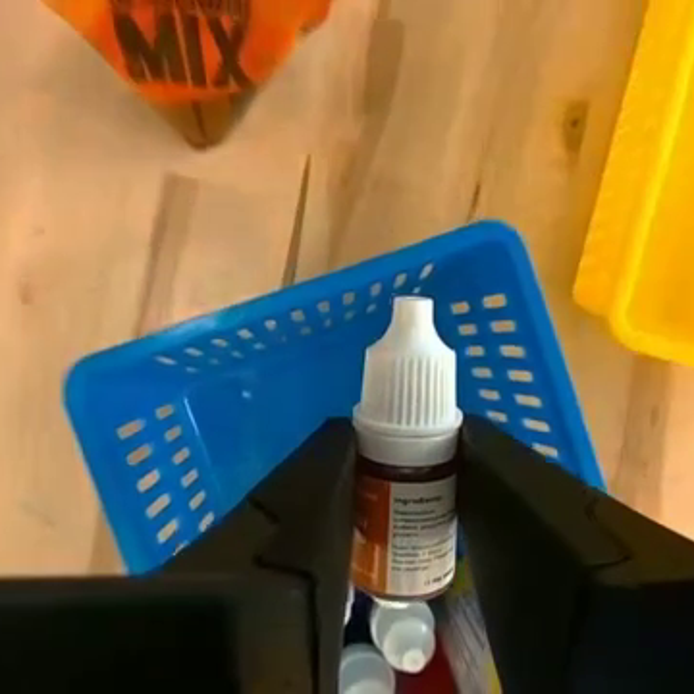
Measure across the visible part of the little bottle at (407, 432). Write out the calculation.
True size ≈ 4.9 cm
Endpoints: (405, 600), (409, 298)
Apparent size = sqrt((409 - 405)^2 + (600 - 298)^2) = 302 px
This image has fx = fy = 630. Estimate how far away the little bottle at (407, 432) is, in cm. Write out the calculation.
Distance from the camera = focal length * true size / apparent size = 630 * 4.9 / 302 = 10.2 cm
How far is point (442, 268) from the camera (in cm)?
15.6
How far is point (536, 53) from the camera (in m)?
0.205
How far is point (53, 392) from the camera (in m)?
0.197
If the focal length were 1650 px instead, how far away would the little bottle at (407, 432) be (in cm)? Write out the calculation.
Distance from the camera = focal length * true size / apparent size = 1650 * 4.9 / 302 = 26.8 cm
